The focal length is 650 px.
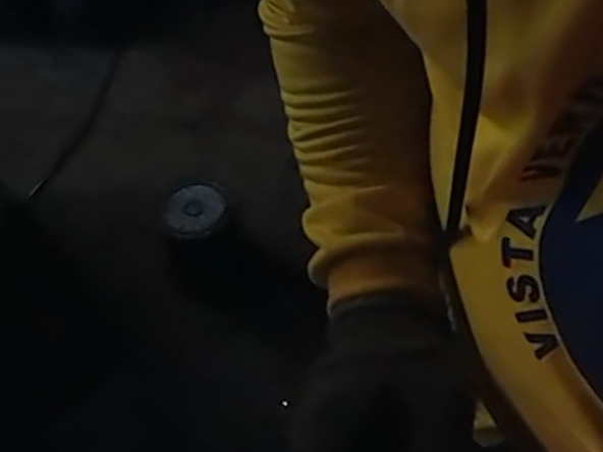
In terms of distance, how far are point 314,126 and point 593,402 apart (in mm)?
199

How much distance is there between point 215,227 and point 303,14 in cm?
96.0

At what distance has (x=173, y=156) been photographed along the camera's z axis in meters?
1.826

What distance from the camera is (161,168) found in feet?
5.892

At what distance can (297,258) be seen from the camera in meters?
1.366

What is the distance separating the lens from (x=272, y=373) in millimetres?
1323

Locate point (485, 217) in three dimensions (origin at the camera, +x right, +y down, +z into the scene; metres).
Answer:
(0.072, -0.003, 0.261)

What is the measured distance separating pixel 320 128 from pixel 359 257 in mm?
76

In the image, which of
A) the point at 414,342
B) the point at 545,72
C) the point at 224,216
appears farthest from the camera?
the point at 224,216

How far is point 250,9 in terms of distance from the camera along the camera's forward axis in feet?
7.136

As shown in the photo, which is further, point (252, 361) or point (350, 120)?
point (252, 361)

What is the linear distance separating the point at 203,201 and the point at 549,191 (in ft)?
3.591

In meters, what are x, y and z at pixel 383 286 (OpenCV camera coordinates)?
(0.042, 0.031, 0.336)

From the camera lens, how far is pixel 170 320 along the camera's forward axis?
1.197m

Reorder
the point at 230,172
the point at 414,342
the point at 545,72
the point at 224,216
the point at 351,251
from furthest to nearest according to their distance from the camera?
the point at 230,172
the point at 224,216
the point at 351,251
the point at 414,342
the point at 545,72

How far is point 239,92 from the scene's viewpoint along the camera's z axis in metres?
1.589

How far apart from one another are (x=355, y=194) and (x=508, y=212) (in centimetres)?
10.8

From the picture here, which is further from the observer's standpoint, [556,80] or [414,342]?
[414,342]

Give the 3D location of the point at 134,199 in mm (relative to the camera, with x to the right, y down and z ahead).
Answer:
(-453, -73, 1760)

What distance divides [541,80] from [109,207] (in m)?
1.599

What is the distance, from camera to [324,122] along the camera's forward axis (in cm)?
36.0

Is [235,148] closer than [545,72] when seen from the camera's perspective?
No

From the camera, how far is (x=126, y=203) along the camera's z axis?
1.748 m
